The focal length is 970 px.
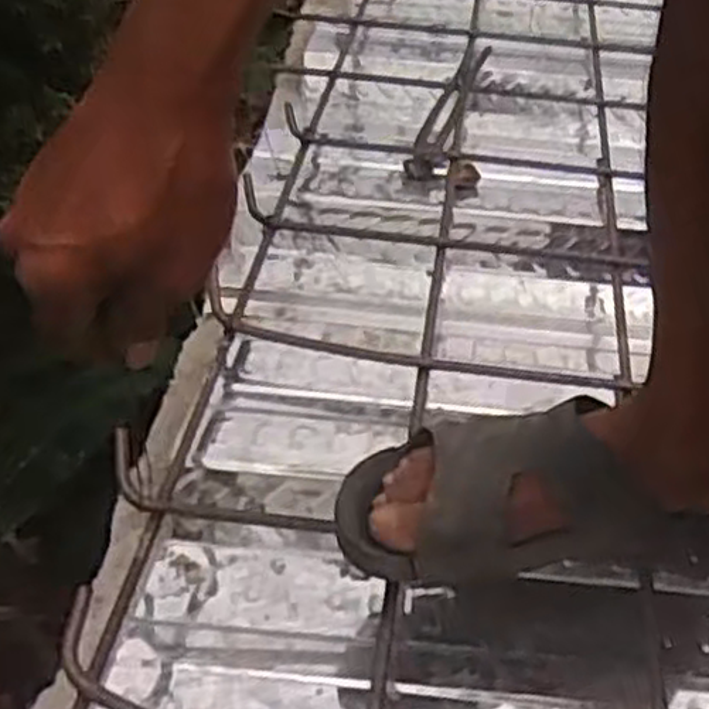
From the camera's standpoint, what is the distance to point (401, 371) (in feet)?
2.405

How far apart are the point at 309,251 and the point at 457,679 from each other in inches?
17.68

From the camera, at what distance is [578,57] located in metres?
1.210

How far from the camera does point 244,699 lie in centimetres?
60.8

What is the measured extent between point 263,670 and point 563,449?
8.78 inches

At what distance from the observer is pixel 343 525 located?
0.587 m

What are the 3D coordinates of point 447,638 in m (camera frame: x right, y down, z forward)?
(0.060, 0.174, 0.628)

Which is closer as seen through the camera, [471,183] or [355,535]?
[355,535]

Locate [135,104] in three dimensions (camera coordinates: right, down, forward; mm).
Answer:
(-76, -88, 340)

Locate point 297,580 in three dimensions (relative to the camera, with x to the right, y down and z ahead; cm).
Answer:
(-3.4, 14.4, 66.5)

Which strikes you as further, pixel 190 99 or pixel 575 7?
pixel 575 7

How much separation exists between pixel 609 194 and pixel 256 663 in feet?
1.786

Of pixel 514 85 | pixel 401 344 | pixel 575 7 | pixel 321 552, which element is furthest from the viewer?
pixel 575 7

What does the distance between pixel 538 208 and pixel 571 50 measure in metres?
0.385

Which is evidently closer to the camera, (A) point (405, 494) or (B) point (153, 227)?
(B) point (153, 227)

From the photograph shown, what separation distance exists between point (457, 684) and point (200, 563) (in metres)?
0.188

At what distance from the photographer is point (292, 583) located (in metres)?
0.664

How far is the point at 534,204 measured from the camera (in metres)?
0.933

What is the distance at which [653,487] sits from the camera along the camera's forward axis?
1.850 feet

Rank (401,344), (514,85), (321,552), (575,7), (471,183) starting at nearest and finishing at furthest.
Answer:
(321,552) → (401,344) → (471,183) → (514,85) → (575,7)

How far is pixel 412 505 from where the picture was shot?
0.581 metres

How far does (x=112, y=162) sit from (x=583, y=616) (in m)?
0.440

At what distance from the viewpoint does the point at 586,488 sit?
0.561 m
